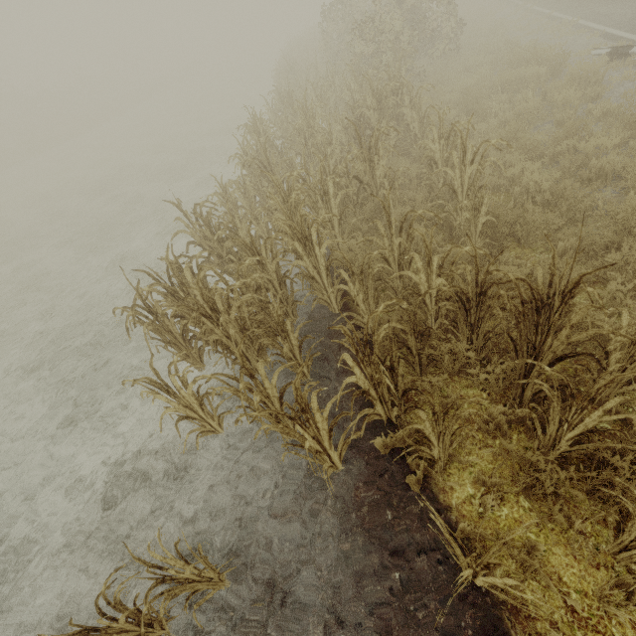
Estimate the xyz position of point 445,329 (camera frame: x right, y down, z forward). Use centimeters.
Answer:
(175, 16, 436)

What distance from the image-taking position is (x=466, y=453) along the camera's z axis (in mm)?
3287

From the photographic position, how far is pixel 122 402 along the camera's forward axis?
5387mm

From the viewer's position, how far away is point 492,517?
2.87 meters

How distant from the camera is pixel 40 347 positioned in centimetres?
736

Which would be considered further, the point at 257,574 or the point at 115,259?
the point at 115,259

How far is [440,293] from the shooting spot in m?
3.11

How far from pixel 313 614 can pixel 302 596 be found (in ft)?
0.53

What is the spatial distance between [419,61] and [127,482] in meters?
18.4

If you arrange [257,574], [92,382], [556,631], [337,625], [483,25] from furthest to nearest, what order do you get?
1. [483,25]
2. [92,382]
3. [257,574]
4. [337,625]
5. [556,631]

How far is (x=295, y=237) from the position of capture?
4.67 metres

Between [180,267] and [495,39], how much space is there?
17.1m

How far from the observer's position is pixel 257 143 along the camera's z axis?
345 inches

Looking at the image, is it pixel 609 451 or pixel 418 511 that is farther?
pixel 418 511

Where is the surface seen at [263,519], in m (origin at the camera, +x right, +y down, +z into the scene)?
(-0.59, 2.19, 3.46)

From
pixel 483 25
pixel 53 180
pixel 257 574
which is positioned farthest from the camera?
pixel 53 180

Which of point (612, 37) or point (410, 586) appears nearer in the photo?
point (410, 586)

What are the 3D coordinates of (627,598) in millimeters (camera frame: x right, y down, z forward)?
(2276, 2064, 2338)

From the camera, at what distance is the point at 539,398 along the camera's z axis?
131 inches

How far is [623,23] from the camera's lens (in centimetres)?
1037
